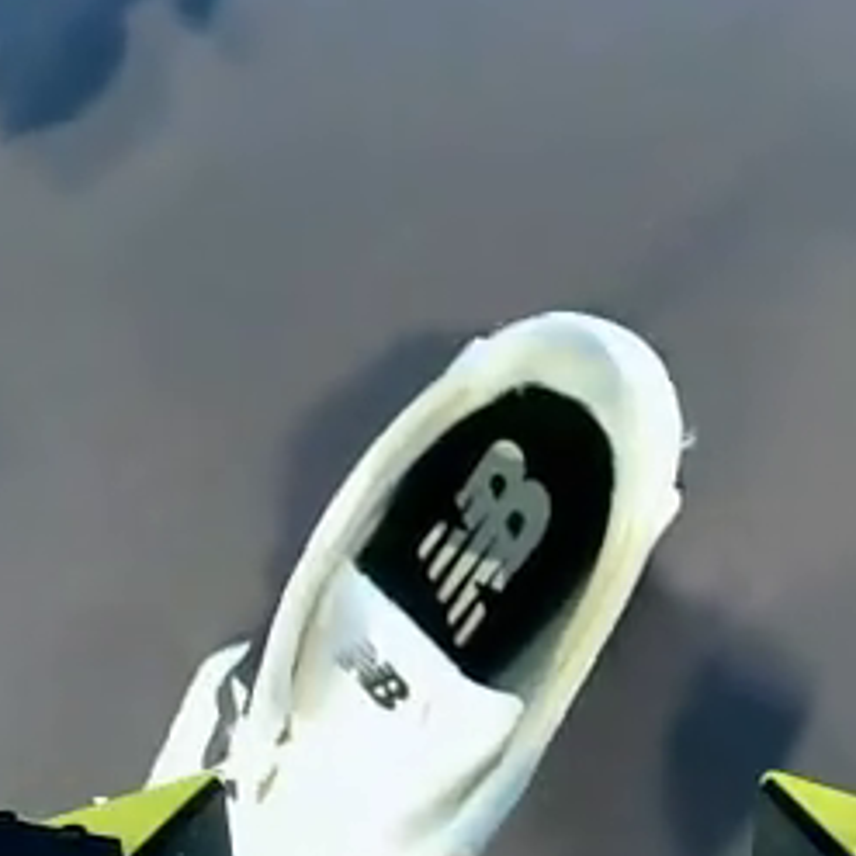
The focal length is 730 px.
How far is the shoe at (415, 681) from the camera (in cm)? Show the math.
Physical size ≈ 7.5 cm
Endpoints: (286, 586), (534, 769)
Size in the image = √((534 - 286)² + (769 - 586)²) = 308 px
Distance from the camera = focal length × physical size / size in the image = 730 × 7.5 / 308 = 17.8 cm
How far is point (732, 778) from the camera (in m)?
0.264
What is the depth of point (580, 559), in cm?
21.5
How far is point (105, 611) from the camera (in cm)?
26.5
